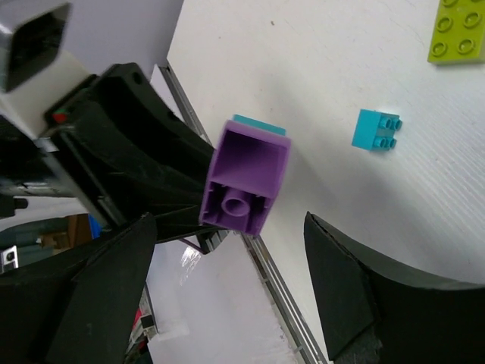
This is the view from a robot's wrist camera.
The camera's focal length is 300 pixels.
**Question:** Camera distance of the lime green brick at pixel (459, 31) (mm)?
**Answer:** 198 millimeters.

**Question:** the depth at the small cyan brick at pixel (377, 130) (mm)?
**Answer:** 240 millimeters.

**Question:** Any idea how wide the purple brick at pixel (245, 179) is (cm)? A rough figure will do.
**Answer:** 3 centimeters.

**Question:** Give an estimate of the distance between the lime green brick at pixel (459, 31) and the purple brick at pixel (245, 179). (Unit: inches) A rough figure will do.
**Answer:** 7 inches.

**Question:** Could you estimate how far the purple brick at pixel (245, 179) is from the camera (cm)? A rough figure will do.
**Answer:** 13 centimeters.

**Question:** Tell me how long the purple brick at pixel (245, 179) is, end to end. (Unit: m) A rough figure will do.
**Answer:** 0.05 meters.

